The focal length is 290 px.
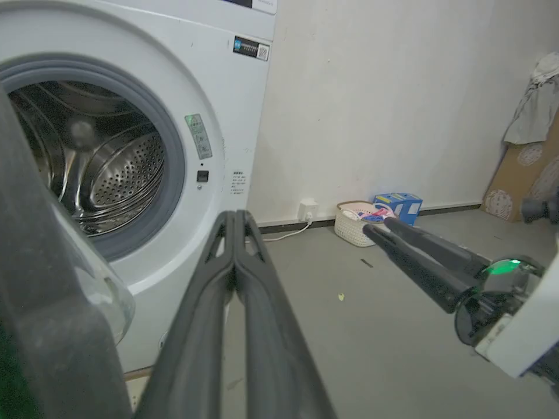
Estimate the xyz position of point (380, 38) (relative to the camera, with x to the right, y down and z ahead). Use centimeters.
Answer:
(42.9, -73.1, 124.1)

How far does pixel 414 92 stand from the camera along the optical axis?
1.505m

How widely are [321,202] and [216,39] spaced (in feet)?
3.834

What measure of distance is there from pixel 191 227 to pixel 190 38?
323 millimetres

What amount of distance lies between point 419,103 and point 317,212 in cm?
78.4

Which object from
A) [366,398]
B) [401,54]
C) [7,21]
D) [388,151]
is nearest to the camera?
[7,21]

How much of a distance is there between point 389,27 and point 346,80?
0.945 feet

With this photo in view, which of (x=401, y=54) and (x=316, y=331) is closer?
(x=316, y=331)

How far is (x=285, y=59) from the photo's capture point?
1.065m

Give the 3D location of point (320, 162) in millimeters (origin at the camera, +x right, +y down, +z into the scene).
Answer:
(192, -224, 1385)

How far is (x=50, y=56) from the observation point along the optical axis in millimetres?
323

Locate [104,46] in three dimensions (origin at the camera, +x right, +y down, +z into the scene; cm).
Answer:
(-23.5, -22.1, 34.9)

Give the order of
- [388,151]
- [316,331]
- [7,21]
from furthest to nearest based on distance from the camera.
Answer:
[388,151] > [316,331] > [7,21]

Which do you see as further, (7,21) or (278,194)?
(278,194)

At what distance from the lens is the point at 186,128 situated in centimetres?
45.9

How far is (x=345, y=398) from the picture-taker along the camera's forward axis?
2.356 ft

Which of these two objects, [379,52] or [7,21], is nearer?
[7,21]

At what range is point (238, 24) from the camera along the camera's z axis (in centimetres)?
41.6

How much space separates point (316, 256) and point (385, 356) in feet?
1.695

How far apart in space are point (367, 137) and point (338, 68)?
390 millimetres

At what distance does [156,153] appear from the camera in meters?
0.481

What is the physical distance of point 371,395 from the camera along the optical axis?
74.5 centimetres

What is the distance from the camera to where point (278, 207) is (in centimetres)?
136.3
